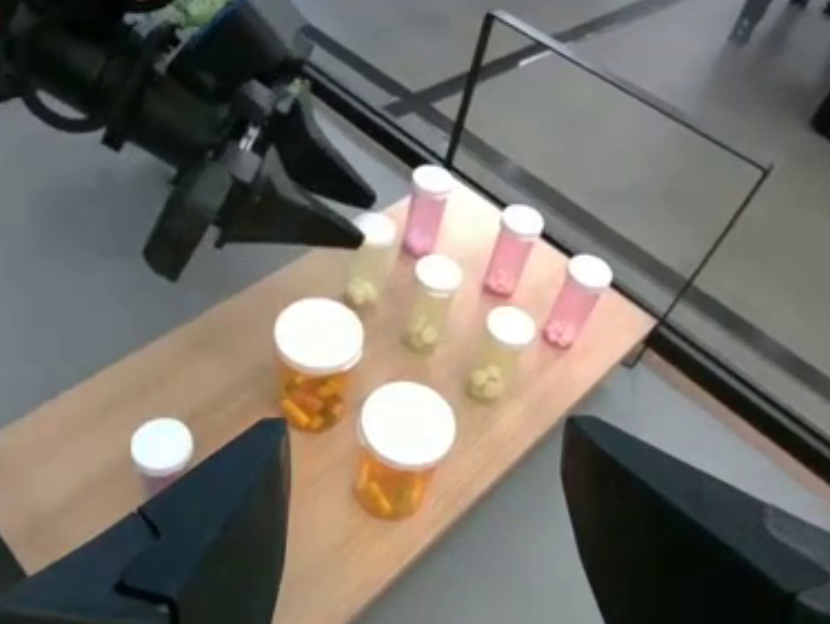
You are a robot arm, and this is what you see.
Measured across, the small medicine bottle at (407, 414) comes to 1.6in.
